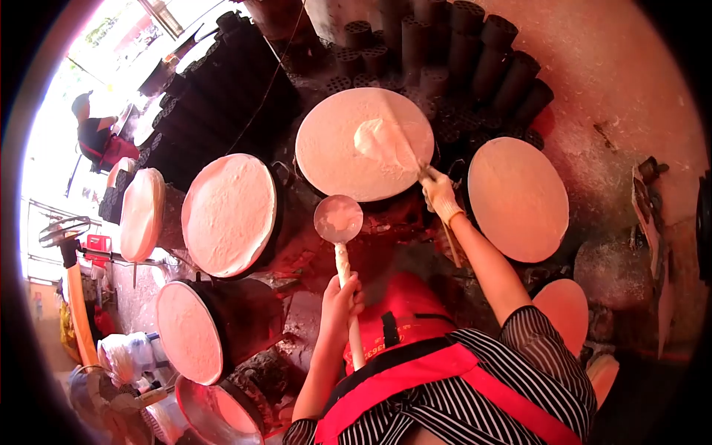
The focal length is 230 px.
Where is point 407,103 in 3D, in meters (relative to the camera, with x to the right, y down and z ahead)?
(0.109, -0.369, 0.596)

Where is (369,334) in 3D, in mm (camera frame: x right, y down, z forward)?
(-1, 248, 494)

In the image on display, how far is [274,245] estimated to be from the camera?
590 millimetres

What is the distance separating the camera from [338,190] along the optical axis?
0.554m

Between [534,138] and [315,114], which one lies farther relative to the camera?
[534,138]

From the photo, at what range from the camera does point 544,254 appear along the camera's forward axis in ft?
1.660

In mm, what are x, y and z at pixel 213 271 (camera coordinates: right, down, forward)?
(-466, 126, 553)

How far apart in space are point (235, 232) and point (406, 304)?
0.512 metres

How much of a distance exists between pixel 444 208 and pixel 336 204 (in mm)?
222

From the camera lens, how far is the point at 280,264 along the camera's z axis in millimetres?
742

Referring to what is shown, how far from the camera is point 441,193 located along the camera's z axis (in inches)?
18.35

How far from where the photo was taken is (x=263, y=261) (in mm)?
578

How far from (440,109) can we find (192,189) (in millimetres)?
912

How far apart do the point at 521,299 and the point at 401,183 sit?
15.06 inches

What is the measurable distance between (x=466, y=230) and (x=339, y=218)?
0.847ft

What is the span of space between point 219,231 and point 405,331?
0.564 metres

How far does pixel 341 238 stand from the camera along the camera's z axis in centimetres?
46.4

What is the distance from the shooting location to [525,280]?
0.651 meters

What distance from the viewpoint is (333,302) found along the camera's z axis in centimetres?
34.6
